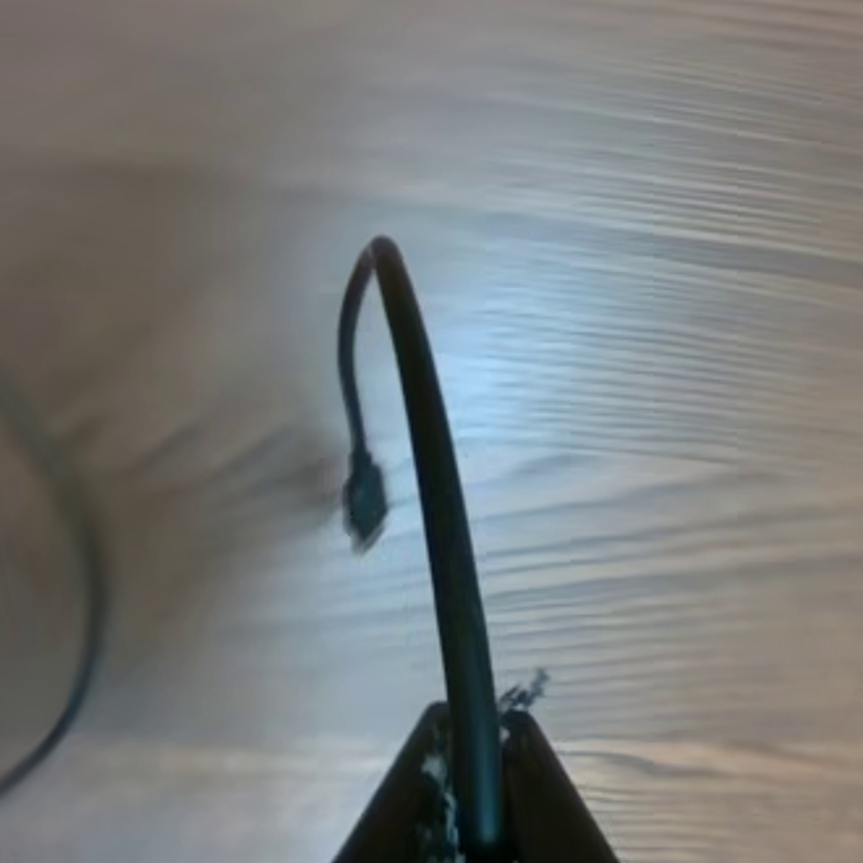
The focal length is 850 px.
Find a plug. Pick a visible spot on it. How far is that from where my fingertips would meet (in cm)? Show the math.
Where the fingertips would meet: pixel (480, 749), depth: about 9.5 cm
Plug: pixel (362, 495), depth: about 32.6 cm
Ahead = object depth - fingertip depth = 32.6 - 9.5 = 23.1 cm
Right of the fingertips: about -4.8 cm
Down from the fingertips: about -1.6 cm
Total distance = sqrt(ahead^2 + right^2 + down^2) = sqrt(23.1^2 + (-4.8)^2 + (-1.6)^2) = 23.6 cm
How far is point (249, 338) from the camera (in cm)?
31.1
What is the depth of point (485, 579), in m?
0.339
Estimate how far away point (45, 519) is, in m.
0.302
